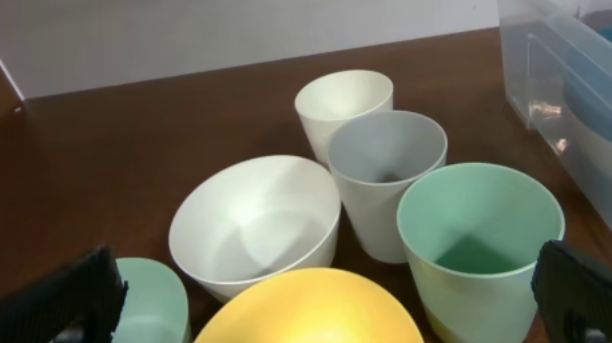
Operator: how far is the yellow bowl at (314, 310) off the gripper centerline, left or right?
Robot: 1.0 cm left
Operator: how much do we shift the wrist sideways to center the fingers on the mint cup at (479, 212)
Robot: 8.6 cm right
Operator: The white bowl at (255, 220): left or right of the hand?
Robot: left
Operator: Per the end effector's camera, does it need to go up or down to point at the yellow bowl at (314, 310)?
Robot: down
Operator: what's the forward distance to the white bowl at (255, 220) from the fingertips along the tool axis
Robot: 20.8 cm
Operator: How far in the gripper's pointing direction does the yellow bowl at (314, 310) lie beyond the fingertips?
Robot: 10.0 cm
